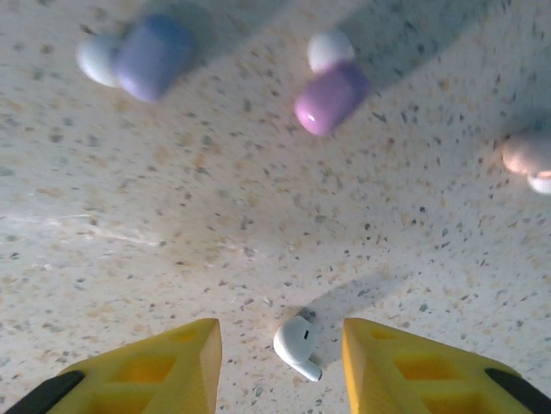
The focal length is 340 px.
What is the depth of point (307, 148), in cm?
10.7
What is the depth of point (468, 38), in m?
0.10
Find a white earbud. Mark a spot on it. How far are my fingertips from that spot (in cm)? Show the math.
Where the fingertips would meet: at (281, 335), depth ≈ 9.3 cm
White earbud: at (294, 341), depth ≈ 12.5 cm
Forward = object depth - fingertip depth = 12.5 - 9.3 = 3.2 cm
Right of the fingertips ≈ 0.5 cm
Down from the fingertips ≈ 1.4 cm
Straight-line distance = √(forward² + right² + down²) = √(3.2² + 0.5² + 1.4²) = 3.5 cm
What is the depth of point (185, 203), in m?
0.11
